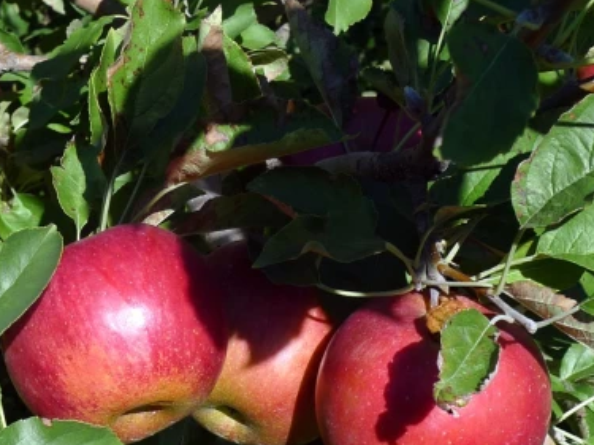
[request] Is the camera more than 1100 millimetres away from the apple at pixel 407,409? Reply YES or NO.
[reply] NO
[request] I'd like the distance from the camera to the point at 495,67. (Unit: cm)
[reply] The camera is 61.1 centimetres from the point at 495,67.
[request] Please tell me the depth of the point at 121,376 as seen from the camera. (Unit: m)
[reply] It's roughly 0.672 metres from the lens.
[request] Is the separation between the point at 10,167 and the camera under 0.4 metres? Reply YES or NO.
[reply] NO
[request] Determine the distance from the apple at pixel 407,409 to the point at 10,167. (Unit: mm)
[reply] 252 millimetres
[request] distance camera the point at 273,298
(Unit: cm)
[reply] The point at 273,298 sits about 71.5 centimetres away.
